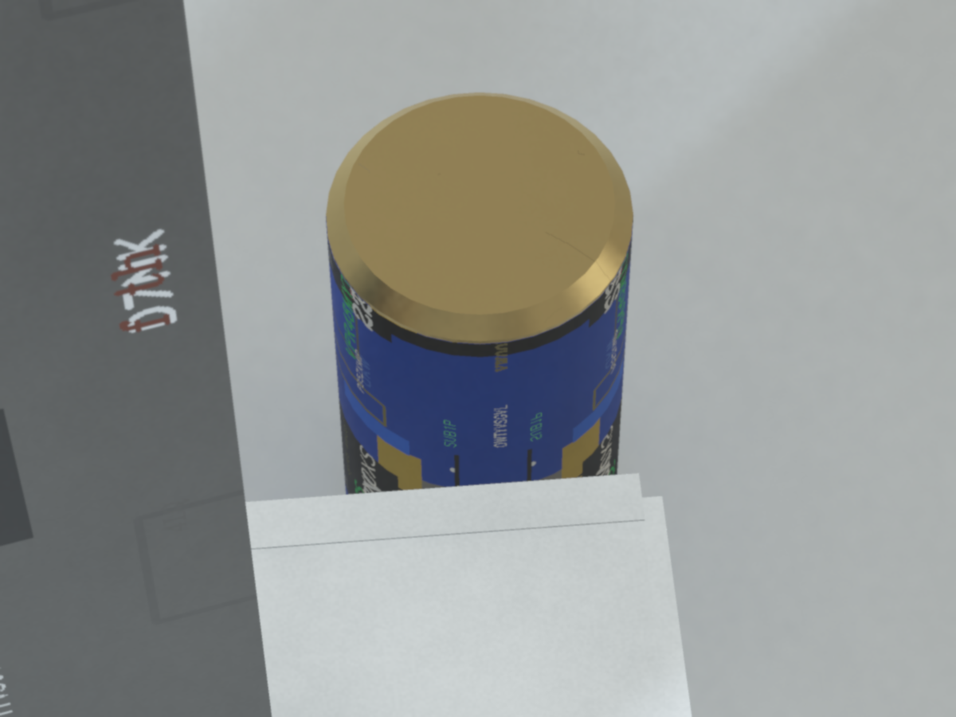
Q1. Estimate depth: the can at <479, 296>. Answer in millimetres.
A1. 675 mm

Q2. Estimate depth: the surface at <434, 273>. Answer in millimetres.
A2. 678 mm

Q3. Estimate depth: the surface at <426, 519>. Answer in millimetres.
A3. 546 mm

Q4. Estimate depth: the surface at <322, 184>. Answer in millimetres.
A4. 843 mm

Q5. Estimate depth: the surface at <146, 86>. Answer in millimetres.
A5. 309 mm

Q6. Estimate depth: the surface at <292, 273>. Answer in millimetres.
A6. 827 mm

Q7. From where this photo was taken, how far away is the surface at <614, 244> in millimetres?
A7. 684 mm

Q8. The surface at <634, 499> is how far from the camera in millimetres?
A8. 548 mm

